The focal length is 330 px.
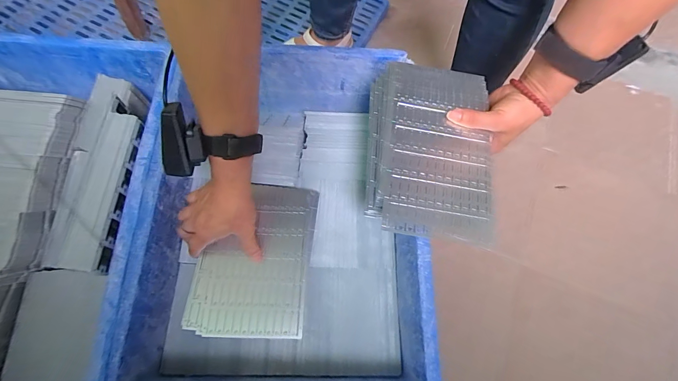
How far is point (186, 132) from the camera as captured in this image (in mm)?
318

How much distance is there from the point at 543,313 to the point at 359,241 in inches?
18.15

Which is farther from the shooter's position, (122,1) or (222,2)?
(122,1)

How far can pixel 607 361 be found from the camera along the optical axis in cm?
64.4

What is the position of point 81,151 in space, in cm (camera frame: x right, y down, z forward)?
(-35.6, -5.3, 45.6)

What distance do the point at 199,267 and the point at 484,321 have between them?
1.857ft

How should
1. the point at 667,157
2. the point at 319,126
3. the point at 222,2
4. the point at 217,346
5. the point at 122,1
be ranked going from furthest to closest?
1. the point at 667,157
2. the point at 122,1
3. the point at 319,126
4. the point at 217,346
5. the point at 222,2

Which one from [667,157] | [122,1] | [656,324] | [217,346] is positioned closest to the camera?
[217,346]

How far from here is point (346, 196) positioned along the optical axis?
51.3 cm

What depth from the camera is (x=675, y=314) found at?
26.63 inches

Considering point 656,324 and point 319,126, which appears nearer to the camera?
point 319,126

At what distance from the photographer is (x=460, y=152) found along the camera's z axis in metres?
0.390

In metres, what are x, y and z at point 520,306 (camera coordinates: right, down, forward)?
(0.371, 0.238, 0.675)

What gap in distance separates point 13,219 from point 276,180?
0.304 m

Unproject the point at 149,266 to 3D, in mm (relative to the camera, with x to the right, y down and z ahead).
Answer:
(-223, 89, 388)

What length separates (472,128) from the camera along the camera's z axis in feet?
1.301

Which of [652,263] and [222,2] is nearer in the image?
[222,2]

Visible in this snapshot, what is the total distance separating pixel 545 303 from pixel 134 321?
2.388 feet

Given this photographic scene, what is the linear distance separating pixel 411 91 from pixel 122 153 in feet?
1.187

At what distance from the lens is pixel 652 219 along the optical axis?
0.758 m

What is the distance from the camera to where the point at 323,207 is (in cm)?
50.8

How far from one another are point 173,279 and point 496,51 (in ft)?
1.852

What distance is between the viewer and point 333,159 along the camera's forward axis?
0.534 m
